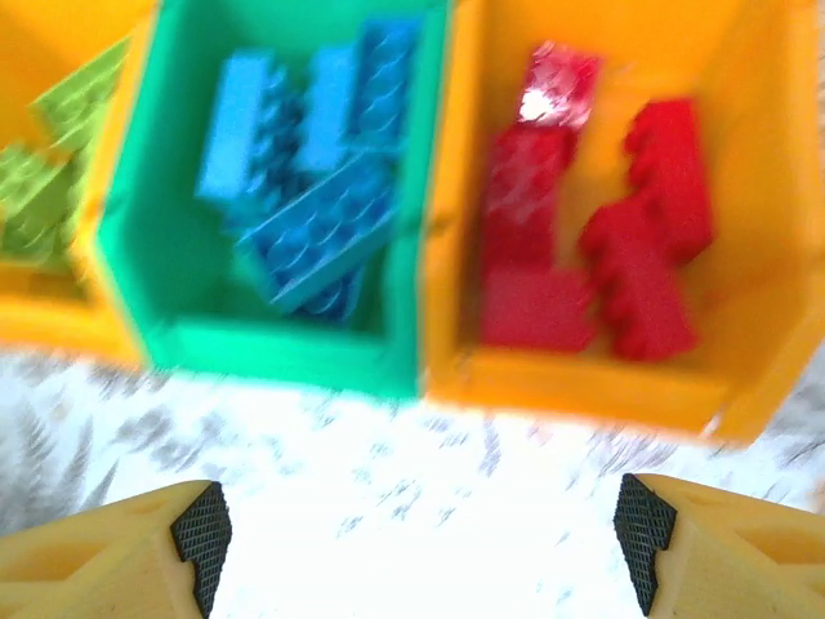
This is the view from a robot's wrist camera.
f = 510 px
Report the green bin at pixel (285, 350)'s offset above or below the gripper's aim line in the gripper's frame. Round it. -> down: 0.03 metres
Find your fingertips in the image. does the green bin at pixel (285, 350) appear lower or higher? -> higher
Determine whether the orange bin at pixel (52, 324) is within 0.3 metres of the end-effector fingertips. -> yes
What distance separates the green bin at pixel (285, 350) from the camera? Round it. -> 0.20 metres
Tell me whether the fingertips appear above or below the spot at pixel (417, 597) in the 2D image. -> above
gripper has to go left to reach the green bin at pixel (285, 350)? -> yes
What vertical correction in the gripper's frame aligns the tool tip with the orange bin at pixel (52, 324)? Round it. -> down: 0.03 metres
